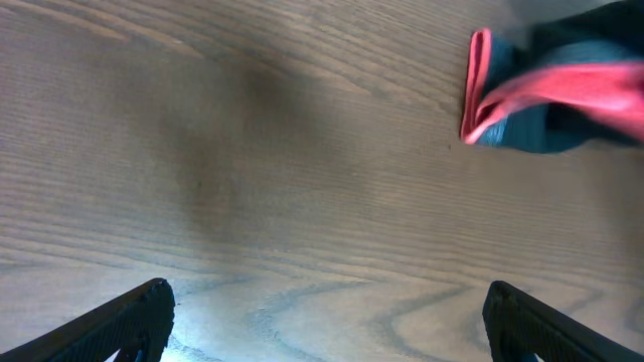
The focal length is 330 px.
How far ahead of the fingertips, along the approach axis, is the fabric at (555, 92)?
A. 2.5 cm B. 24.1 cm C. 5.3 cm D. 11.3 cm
B

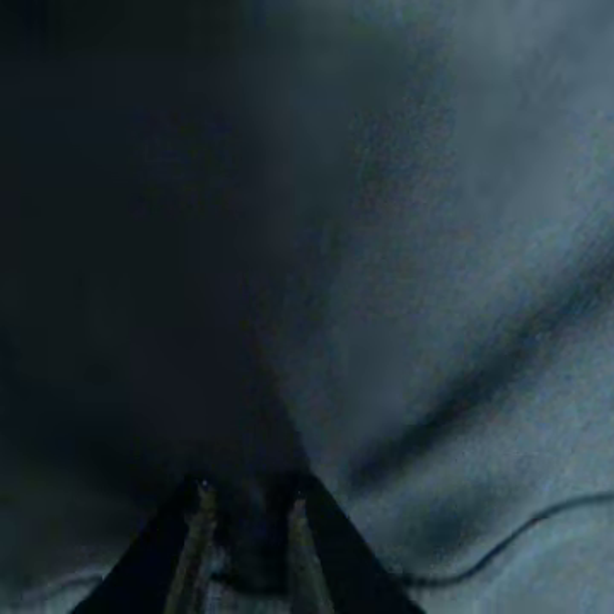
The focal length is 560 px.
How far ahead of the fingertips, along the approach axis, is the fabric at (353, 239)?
0.8 cm

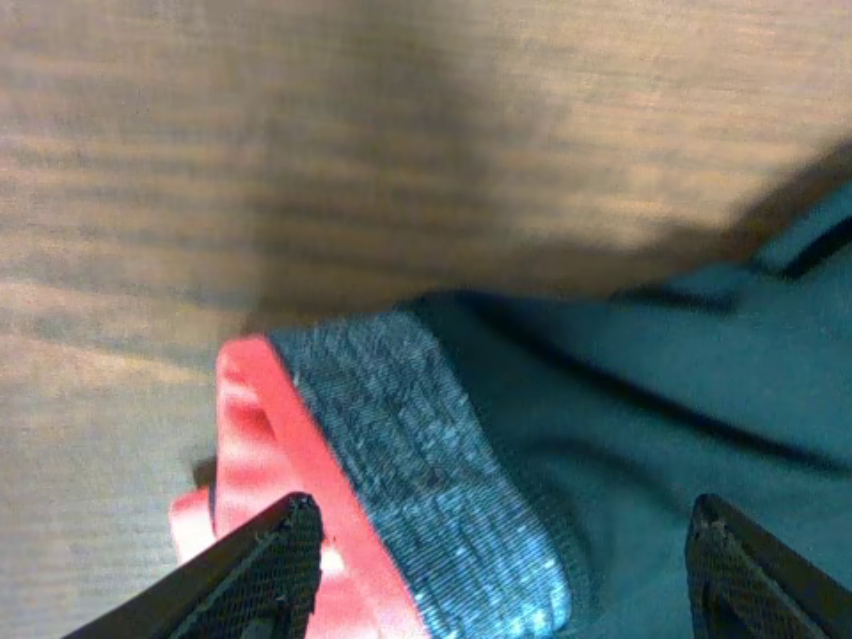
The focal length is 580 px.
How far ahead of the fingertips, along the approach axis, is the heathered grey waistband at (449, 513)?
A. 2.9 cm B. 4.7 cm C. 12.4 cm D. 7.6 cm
A

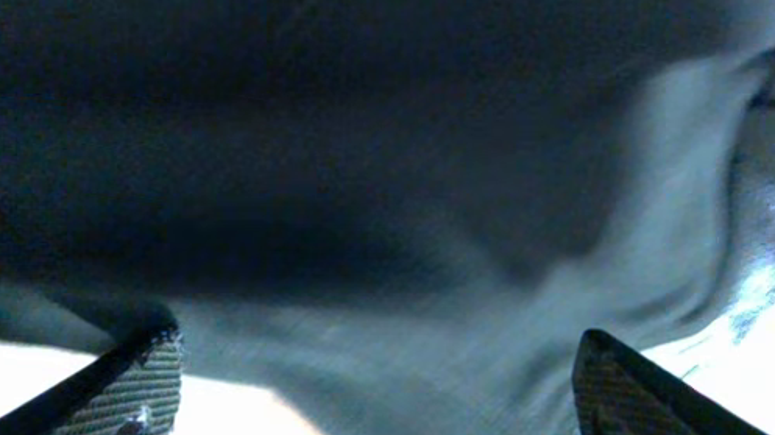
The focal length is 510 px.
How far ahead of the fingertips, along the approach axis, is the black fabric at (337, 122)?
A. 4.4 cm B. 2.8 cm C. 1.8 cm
B

